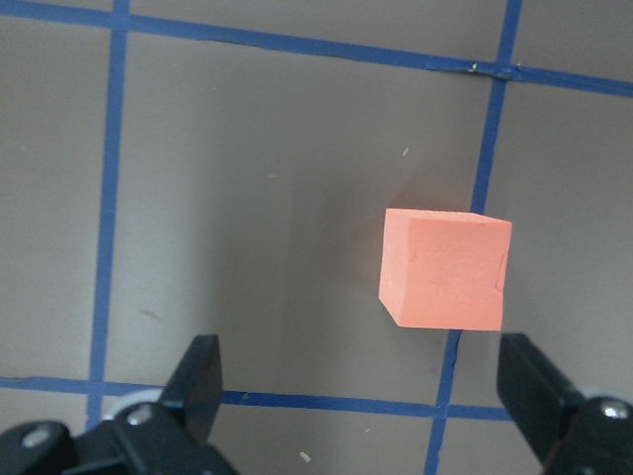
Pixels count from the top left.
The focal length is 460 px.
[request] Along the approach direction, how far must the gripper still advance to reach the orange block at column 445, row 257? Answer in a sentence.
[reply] The forward distance from the fingertips along the approach axis to the orange block at column 445, row 257 is 0.102 metres.
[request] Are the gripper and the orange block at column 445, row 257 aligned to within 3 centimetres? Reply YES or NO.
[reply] NO
